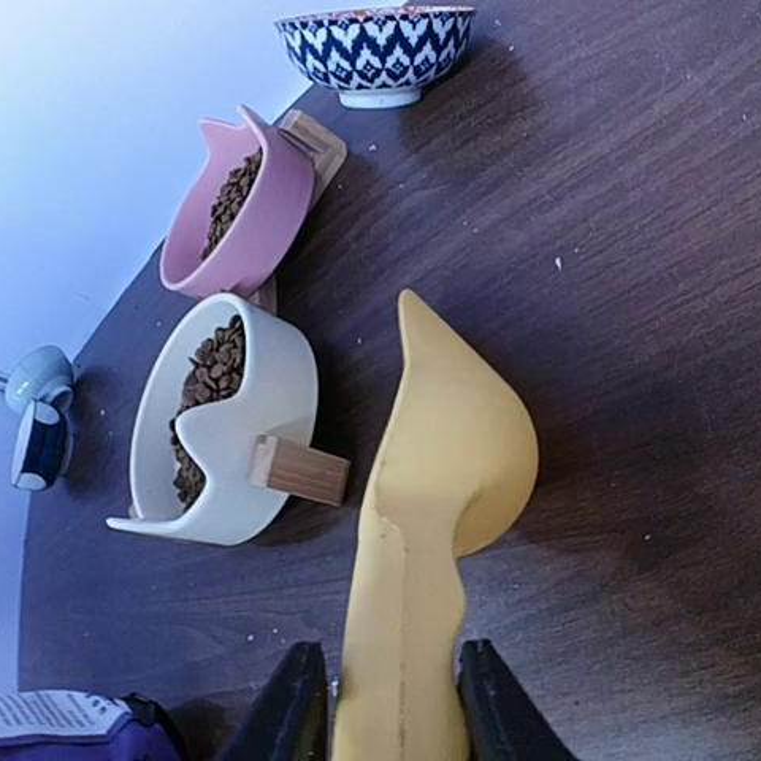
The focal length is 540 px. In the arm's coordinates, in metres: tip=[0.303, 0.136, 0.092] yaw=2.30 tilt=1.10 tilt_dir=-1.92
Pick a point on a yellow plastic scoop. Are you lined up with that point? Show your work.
Yellow plastic scoop: at (454, 476)
Spot straight below the gripper: (573, 642)
Gap right in the picture ≈ 0.007 m (measured parallel to the ground, though from here the point appears left of the landing spot)
Gap up in the picture ≈ 0.039 m
Picture right, in the arm's axes = (cos(yaw), sin(yaw)) = (cos(2.30), sin(2.30)) = (-0.666, 0.746)
Picture up, in the arm's axes = (-sin(yaw), cos(yaw)) = (-0.746, -0.666)
Move = gap right × picture right + gap up × picture up = 0.007 × (-0.666, 0.746) + 0.039 × (-0.746, -0.666) = (-0.034, -0.021) m
Target = tip + move = (0.303, 0.136) + (-0.034, -0.021) = (0.269, 0.115) m
Length of the move = √((-0.034)² + (-0.021)²) = 0.040 m
Lined up (within 0.02 m)? 0.040 ≥ 0.02, so no
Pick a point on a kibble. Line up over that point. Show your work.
Kibble: at (213, 379)
Spot straight below the gripper: (573, 642)
Gap right in the picture ≈ -0.142 m
Gap up in the picture ≈ 0.124 m
Picture right, in the arm's axes = (cos(yaw), sin(yaw)) = (cos(2.30), sin(2.30)) = (-0.666, 0.746)
Picture up, in the arm's axes = (-sin(yaw), cos(yaw)) = (-0.746, -0.666)
Move = gap right × picture right + gap up × picture up = -0.142 × (-0.666, 0.746) + 0.124 × (-0.746, -0.666) = (0.002, -0.189) m
Target = tip + move = (0.303, 0.136) + (0.002, -0.189) = (0.305, -0.053) m
Length of the move = √(0.002² + (-0.189)²) = 0.189 m
Already lined up (within 0.02 m)? 0.189 ≥ 0.02, so no
